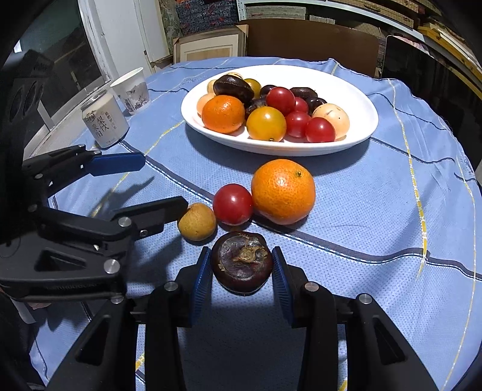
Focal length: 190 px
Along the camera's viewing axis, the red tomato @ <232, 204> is 12.5 centimetres out.
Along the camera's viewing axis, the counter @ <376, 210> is 13.5 centimetres out.
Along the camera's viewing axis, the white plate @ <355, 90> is 20.1 centimetres out.
